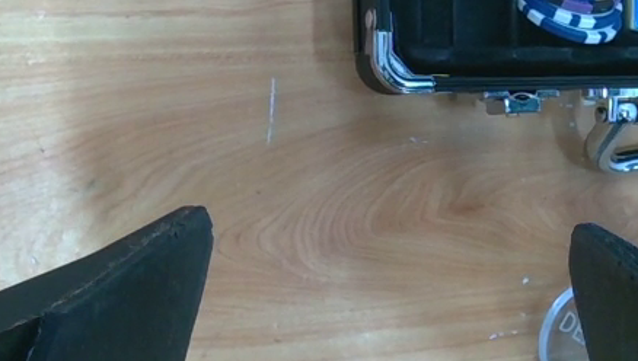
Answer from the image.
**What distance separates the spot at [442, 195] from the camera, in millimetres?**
around 238 millimetres

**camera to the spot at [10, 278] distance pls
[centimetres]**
around 20.8 centimetres

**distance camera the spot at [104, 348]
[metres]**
around 0.101 metres

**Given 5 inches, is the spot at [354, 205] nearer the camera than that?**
no

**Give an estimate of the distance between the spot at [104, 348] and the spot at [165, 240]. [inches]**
around 1.1 inches

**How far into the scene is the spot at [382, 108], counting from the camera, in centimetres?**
around 22.9 centimetres

